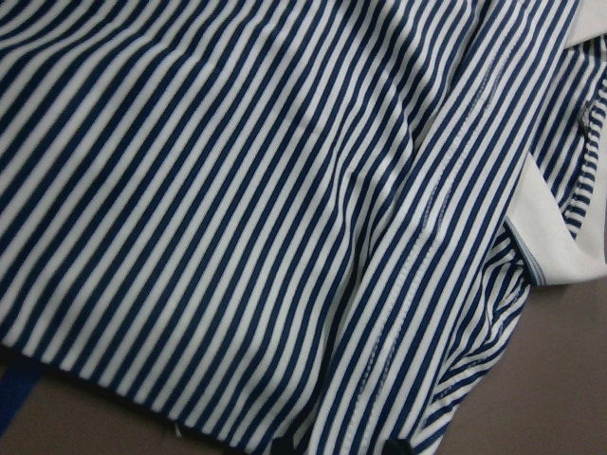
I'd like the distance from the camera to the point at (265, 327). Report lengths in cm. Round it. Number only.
16

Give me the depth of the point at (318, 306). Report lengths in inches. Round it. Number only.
7

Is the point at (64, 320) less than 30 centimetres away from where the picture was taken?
yes

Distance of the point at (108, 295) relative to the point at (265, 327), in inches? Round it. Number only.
2

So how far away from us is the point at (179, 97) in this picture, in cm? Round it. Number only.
16

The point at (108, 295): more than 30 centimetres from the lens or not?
no

